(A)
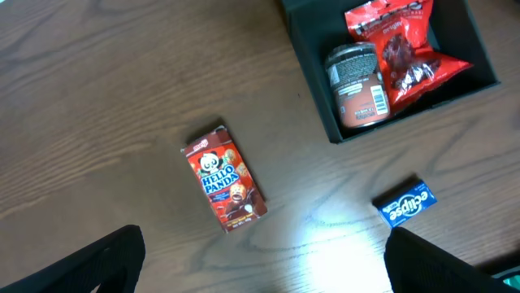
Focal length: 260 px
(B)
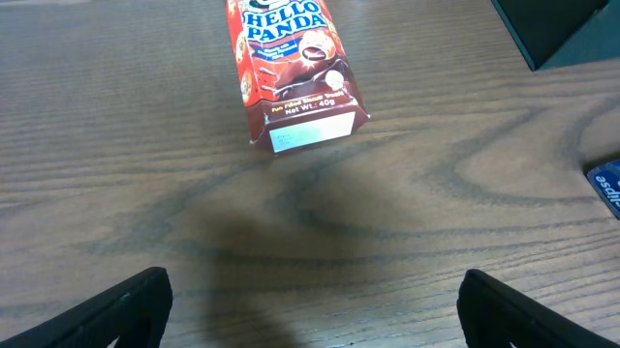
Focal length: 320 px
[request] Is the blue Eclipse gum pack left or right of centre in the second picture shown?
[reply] right
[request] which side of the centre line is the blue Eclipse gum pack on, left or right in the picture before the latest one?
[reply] right
